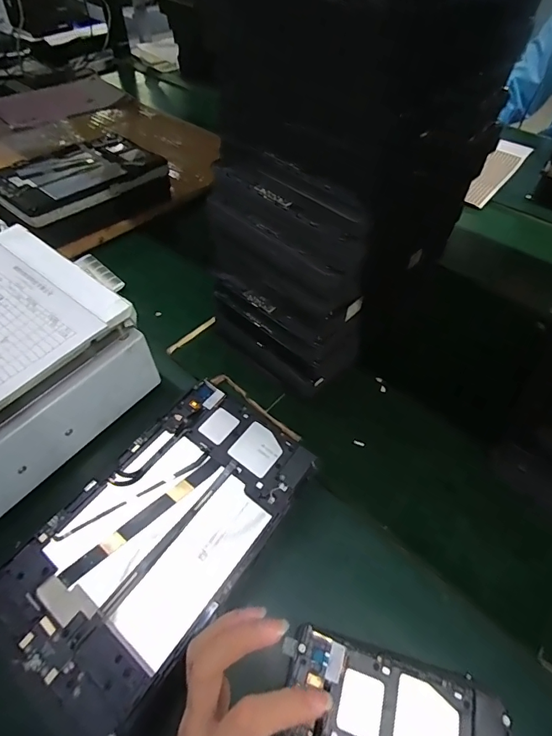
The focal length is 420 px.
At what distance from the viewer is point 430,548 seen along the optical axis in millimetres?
401

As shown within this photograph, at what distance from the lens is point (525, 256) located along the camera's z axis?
2.492 feet

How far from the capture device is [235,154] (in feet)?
1.100

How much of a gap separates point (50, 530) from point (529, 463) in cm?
43.7

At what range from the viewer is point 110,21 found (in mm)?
1196

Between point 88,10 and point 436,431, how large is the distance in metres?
1.976

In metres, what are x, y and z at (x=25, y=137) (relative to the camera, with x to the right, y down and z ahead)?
(-0.575, -0.532, 0.932)

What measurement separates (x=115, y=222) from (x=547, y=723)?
0.787 metres

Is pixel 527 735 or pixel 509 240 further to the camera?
pixel 509 240

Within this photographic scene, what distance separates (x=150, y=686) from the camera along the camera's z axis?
1.015 feet

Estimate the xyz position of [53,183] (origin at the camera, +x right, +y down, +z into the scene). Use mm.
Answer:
(-348, -291, 645)

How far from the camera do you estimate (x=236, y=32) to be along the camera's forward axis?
278mm

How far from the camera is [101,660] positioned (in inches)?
12.43

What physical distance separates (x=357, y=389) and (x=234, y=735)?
0.332m

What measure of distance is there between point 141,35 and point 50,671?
71.31 inches

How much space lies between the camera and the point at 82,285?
40.5cm

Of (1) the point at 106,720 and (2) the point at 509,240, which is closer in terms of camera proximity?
(1) the point at 106,720

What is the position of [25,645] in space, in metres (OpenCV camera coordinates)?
(-0.176, 0.193, 0.324)

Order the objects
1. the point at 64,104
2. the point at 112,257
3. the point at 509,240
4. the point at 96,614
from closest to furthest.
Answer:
the point at 96,614, the point at 112,257, the point at 509,240, the point at 64,104

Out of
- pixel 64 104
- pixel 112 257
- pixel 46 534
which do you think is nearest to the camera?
pixel 46 534

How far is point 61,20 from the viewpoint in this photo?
4.670 feet

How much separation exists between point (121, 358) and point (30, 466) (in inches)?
4.95

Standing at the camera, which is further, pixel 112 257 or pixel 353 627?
pixel 112 257
